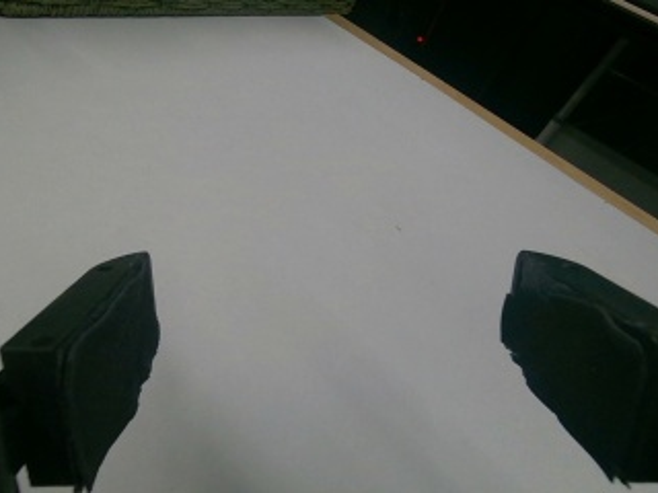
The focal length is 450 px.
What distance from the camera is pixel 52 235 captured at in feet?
0.54

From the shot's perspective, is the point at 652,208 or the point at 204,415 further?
the point at 652,208

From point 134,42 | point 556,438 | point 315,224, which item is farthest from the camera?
point 134,42

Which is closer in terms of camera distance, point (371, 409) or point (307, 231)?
point (371, 409)

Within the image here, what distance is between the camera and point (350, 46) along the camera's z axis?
17.69 inches

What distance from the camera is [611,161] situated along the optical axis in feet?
5.01

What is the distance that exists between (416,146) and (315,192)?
122 millimetres

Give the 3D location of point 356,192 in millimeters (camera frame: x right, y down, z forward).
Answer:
(16, -32, 265)

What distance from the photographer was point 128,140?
0.721ft

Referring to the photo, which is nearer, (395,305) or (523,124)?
(395,305)

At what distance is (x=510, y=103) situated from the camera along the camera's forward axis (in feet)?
5.26

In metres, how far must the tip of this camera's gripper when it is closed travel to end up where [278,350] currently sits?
0.07

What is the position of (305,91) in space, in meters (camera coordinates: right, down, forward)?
(-0.018, -0.117, 0.337)

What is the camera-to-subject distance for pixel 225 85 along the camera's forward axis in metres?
0.30

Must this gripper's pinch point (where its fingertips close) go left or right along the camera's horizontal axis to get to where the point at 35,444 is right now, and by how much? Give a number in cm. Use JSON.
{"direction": "left", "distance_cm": 4.1}

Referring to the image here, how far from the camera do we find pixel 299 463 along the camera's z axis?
142 mm

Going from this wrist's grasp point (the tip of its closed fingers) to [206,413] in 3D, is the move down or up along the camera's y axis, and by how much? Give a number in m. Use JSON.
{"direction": "down", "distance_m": 0.048}

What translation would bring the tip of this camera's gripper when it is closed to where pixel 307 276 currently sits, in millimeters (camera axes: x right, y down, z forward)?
(-10, 7, 88)

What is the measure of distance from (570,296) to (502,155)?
1.096ft

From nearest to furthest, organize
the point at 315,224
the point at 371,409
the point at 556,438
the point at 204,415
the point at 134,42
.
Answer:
1. the point at 204,415
2. the point at 371,409
3. the point at 556,438
4. the point at 315,224
5. the point at 134,42

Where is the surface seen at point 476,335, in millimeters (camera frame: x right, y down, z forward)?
(69, 42, 217)

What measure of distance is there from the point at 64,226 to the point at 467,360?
0.18 metres

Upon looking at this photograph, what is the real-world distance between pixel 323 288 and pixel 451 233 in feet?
0.35

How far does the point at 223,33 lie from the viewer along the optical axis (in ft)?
1.17

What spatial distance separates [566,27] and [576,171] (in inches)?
49.01

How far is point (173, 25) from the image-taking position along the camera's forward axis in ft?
1.09

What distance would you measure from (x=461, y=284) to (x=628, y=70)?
1.54 m
